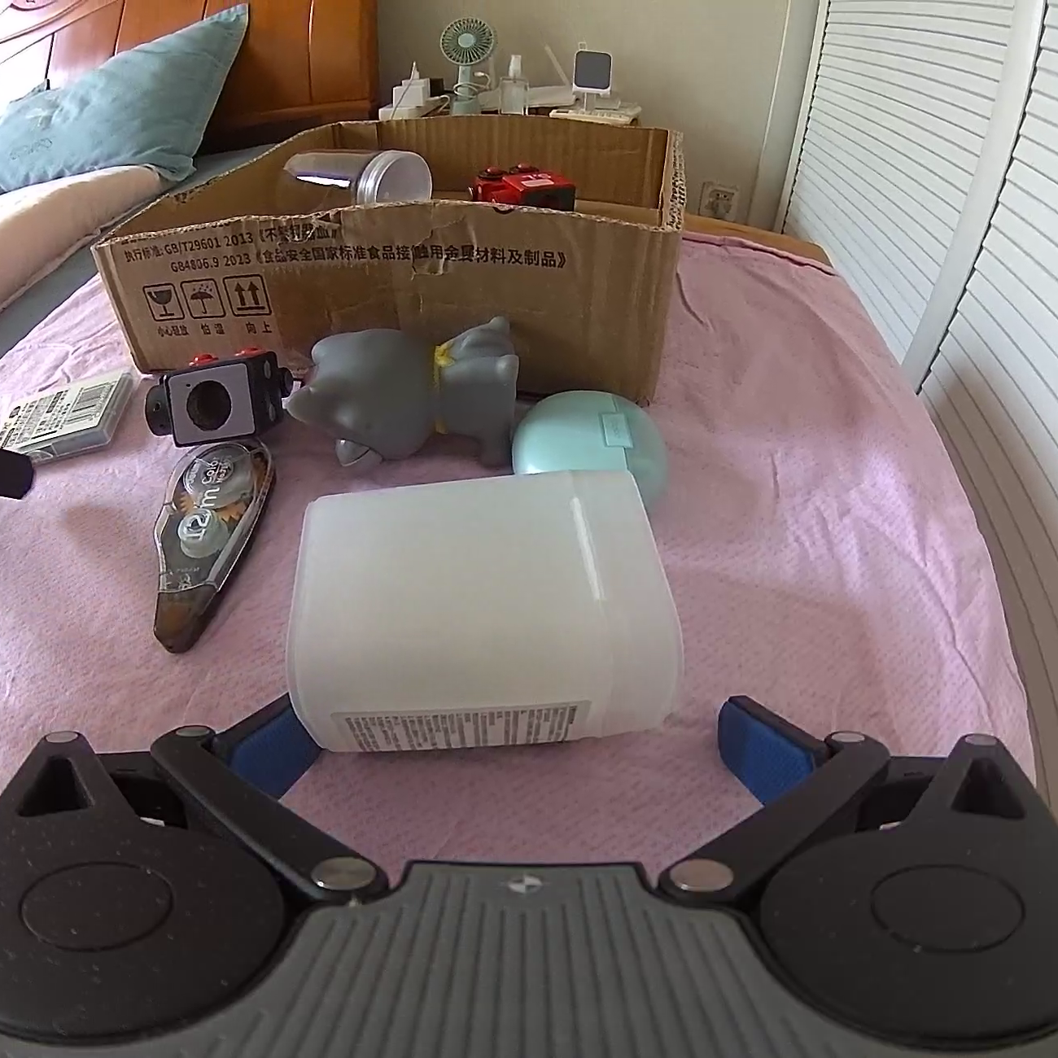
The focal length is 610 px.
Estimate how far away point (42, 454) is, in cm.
21.5
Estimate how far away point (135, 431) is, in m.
0.229
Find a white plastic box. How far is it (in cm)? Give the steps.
Position in the image: (483, 611)
Opposite edges: (290, 628), (671, 597)
Apparent size = √((671 - 290)² + (628 - 597)²) = 382 px
Actual size ≈ 8.1 cm
Distance = focal length · actual size / apparent size = 610 · 8.1 / 382 = 12.9 cm
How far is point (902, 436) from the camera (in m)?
0.224
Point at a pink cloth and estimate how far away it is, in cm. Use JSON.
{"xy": [822, 545], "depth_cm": 19.2}
